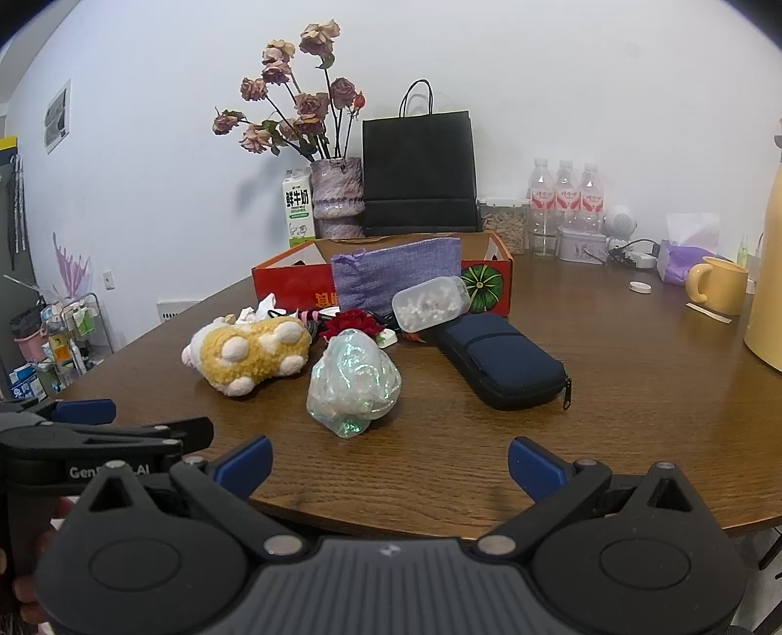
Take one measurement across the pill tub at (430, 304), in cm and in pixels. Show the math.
Physical span ≈ 4.2 cm
Edges: (423, 282), (439, 324)
Span in pixels = √((439 − 423)² + (324 − 282)²) = 45 px
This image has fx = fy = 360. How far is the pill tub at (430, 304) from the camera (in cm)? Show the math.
Depth = focal length × physical span / span in pixels = 360 × 4.2 / 45 = 33.6 cm
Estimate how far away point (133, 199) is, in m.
1.098
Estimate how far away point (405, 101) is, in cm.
74.9
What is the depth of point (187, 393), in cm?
31.5
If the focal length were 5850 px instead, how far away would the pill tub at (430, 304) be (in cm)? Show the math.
Depth = focal length × physical span / span in pixels = 5850 × 4.2 / 45 = 546.0 cm
